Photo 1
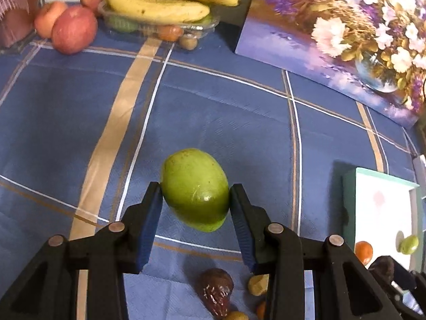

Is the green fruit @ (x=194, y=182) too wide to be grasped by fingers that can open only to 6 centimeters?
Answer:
No.
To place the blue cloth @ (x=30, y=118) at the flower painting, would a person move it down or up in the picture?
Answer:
up
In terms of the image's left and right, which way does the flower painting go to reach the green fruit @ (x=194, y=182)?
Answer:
left
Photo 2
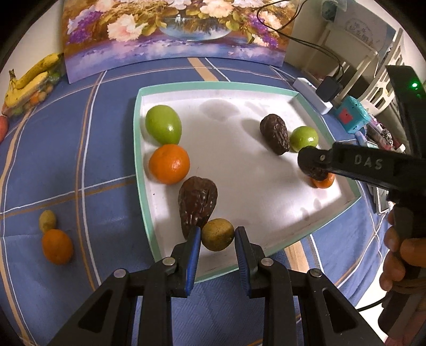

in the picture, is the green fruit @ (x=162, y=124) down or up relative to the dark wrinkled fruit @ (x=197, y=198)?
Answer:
up
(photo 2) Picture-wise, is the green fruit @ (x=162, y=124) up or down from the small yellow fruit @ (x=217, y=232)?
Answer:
up
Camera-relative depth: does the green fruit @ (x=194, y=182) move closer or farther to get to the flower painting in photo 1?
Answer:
farther
